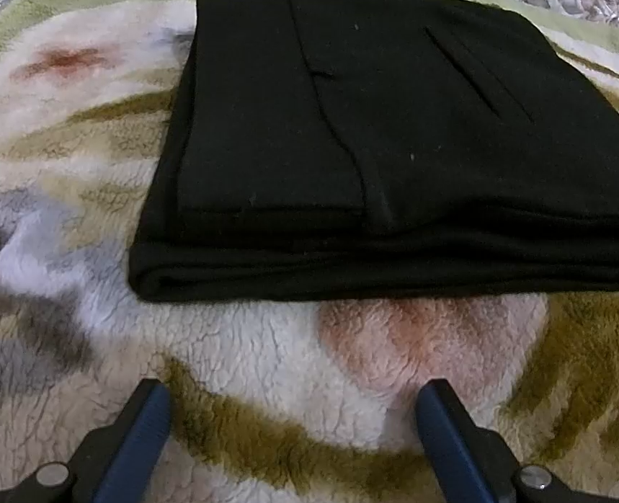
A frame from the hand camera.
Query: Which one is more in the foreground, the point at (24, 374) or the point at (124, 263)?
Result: the point at (24, 374)
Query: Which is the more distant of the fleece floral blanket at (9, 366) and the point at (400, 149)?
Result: the point at (400, 149)
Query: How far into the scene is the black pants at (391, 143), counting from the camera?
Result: approx. 13.6 cm
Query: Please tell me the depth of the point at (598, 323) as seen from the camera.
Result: approx. 12.2 cm
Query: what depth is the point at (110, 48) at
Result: approx. 23.3 cm
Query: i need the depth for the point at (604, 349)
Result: approx. 11.7 cm
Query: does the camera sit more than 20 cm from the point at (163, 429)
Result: no
